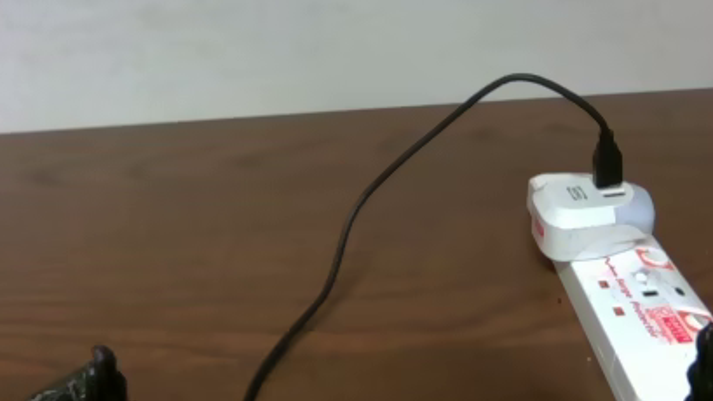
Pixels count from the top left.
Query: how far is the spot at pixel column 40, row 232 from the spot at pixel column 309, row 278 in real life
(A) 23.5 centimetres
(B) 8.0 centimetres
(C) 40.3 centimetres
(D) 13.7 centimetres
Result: (A)
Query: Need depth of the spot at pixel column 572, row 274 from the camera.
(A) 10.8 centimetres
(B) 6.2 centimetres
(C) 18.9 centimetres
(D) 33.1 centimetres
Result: (D)
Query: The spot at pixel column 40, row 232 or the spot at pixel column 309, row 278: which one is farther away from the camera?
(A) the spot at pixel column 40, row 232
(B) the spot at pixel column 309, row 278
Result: (A)
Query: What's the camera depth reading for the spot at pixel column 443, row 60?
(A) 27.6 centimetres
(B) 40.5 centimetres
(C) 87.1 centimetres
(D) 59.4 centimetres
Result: (D)
